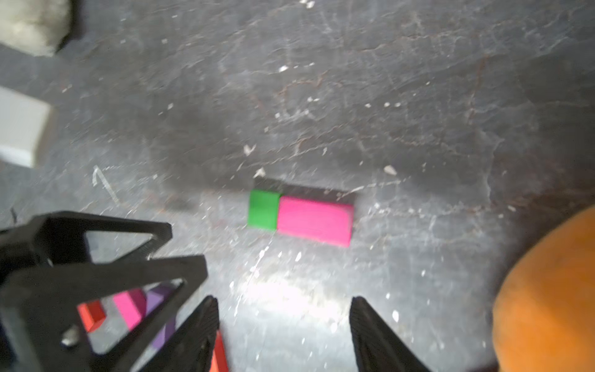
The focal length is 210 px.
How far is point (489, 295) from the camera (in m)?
0.141
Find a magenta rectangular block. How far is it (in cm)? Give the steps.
Position in the image: (321, 221)
Edge pixels: (278, 216), (352, 226)
Span in pixels = √((352 − 278)² + (226 − 216)²) = 75 px
Actual span ≈ 6.0 cm
Depth = focal length × actual span ÷ span in pixels = 210 × 6.0 ÷ 75 = 16.8 cm
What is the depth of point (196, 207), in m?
0.227
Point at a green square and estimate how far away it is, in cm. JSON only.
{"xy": [263, 212], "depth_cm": 18.1}
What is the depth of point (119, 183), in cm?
27.0
